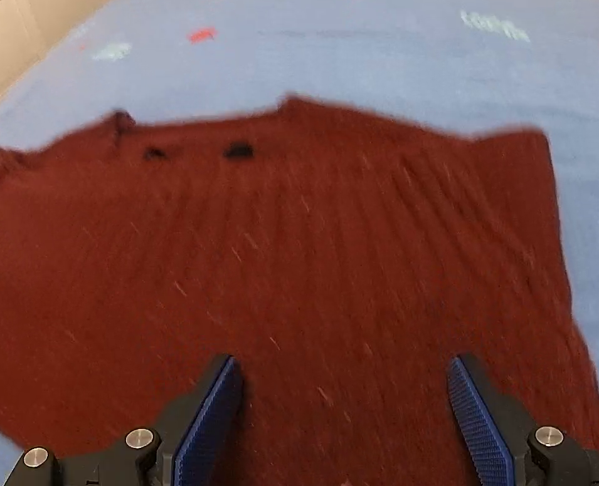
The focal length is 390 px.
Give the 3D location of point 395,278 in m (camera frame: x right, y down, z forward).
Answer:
(0.038, 0.014, 0.150)

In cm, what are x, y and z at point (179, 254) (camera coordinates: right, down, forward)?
(-5.9, 0.5, 18.4)

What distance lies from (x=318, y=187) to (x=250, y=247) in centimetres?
4.9

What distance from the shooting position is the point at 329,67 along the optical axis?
342 mm

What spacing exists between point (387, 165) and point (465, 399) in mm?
134

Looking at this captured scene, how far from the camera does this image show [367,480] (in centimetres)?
10.8

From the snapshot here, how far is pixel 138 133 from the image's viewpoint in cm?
30.1

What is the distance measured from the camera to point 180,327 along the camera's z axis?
0.156 meters

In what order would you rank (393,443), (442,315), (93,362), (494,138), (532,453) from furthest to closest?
1. (494,138)
2. (93,362)
3. (442,315)
4. (393,443)
5. (532,453)

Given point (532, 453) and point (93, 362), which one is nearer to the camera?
point (532, 453)

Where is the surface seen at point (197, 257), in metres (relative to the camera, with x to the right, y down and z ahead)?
(-0.048, 0.007, 0.179)

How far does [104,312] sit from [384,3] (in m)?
0.507

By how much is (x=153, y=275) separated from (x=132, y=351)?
40 millimetres

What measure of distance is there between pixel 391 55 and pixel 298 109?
15.4 cm

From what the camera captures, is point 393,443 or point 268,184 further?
point 268,184

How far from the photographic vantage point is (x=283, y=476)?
0.114m

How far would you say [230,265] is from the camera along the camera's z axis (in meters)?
0.172

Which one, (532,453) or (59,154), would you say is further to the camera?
(59,154)

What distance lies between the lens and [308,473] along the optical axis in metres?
0.113

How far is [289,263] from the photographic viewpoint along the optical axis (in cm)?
16.5

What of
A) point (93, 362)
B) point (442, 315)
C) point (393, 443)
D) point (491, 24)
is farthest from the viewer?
point (491, 24)

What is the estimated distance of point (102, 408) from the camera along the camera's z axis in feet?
0.459

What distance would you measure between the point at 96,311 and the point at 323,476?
132 mm
